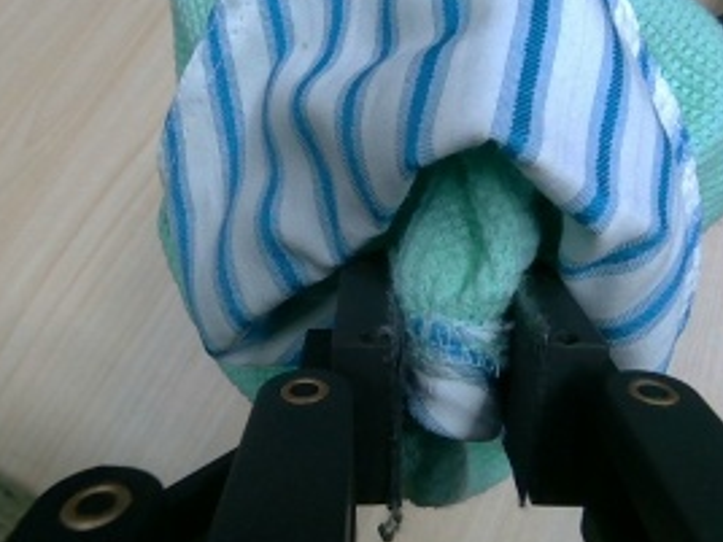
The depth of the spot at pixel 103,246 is 285mm.
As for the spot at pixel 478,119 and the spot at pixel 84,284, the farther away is the spot at pixel 84,284.
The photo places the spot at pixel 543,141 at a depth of 70mm.
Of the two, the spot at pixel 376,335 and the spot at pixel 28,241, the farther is the spot at pixel 28,241.
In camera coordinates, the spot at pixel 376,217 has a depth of 85mm.
